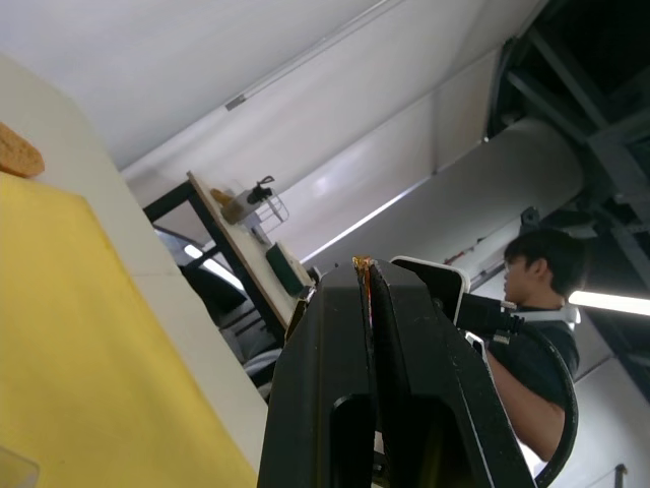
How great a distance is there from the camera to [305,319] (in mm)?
74

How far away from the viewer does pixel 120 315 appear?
0.409 m

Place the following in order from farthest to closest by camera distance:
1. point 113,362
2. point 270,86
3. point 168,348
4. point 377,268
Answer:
point 270,86
point 168,348
point 113,362
point 377,268

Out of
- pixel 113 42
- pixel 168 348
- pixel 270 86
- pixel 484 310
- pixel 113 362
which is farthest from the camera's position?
pixel 270 86

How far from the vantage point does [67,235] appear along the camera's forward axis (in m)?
0.409

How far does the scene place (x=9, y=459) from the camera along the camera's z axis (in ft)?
0.663

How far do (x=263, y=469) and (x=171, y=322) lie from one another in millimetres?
517

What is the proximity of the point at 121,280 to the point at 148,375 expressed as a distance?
0.131 m

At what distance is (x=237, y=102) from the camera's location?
4.348 feet

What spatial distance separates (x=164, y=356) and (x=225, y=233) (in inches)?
38.01

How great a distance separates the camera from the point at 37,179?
1.449 feet

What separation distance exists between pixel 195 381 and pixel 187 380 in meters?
0.019

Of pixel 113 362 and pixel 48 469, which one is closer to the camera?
pixel 48 469

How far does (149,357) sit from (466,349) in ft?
1.356

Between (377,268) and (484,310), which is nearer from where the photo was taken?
(377,268)

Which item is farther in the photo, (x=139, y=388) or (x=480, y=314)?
(x=139, y=388)

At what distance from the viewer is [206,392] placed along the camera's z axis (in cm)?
49.2

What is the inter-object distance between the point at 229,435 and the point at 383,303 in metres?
0.462

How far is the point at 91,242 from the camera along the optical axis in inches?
17.64

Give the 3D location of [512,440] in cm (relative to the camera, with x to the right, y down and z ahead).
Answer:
(2.7, 2.8, 5.5)

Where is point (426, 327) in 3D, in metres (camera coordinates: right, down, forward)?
(0.018, 0.015, 0.068)

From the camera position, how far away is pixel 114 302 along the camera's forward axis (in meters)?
0.414

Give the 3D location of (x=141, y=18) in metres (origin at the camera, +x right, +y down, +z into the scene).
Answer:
(-0.392, -0.478, 0.843)
